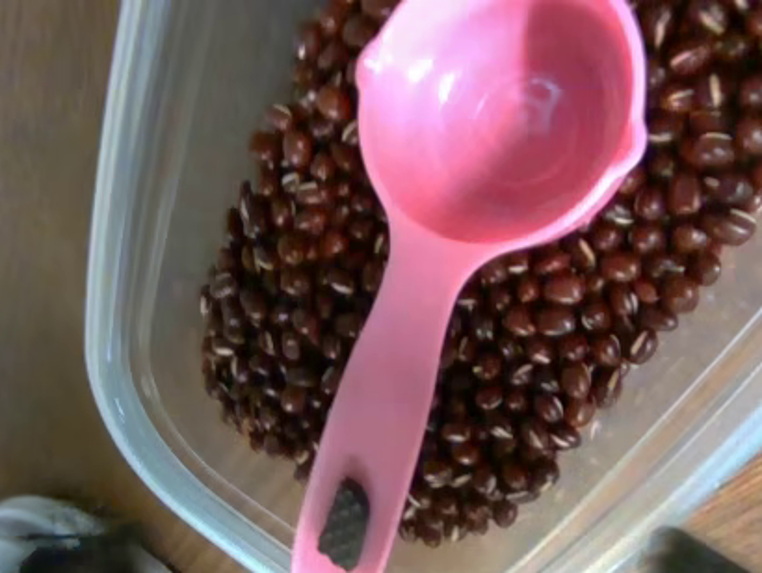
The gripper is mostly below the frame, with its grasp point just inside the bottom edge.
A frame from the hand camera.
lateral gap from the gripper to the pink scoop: Right: 1.8 centimetres
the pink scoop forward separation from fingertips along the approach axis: 4.9 centimetres
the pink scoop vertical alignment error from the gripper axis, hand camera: Up: 6.7 centimetres
